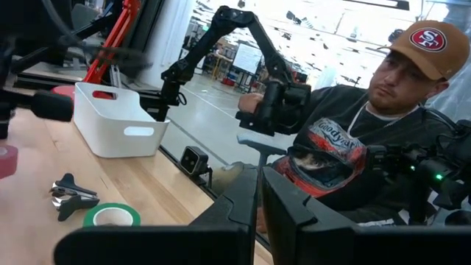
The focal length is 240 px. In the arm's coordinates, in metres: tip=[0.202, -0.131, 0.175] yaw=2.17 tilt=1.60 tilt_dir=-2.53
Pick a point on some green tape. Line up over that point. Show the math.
Green tape: at (113, 210)
Where the gripper would land: below the image
Error right in the image ≈ -0.104 m
Error up in the image ≈ 0.156 m
Image right, in the arm's axes = (cos(yaw), sin(yaw)) = (cos(2.17), sin(2.17)) = (-0.564, 0.826)
Image up, in the arm's axes = (-sin(yaw), cos(yaw)) = (-0.826, -0.564)
Move = error right × image right + error up × image up = -0.104 × (-0.564, 0.826) + 0.156 × (-0.826, -0.564) = (-0.070, -0.174) m
Target = tip + move = (0.202, -0.131) + (-0.070, -0.174) = (0.132, -0.305) m
Length of the move = √((-0.070)² + (-0.174)²) = 0.188 m
Lined up before the move (within 0.02 m)? 0.188 ≥ 0.02, so no
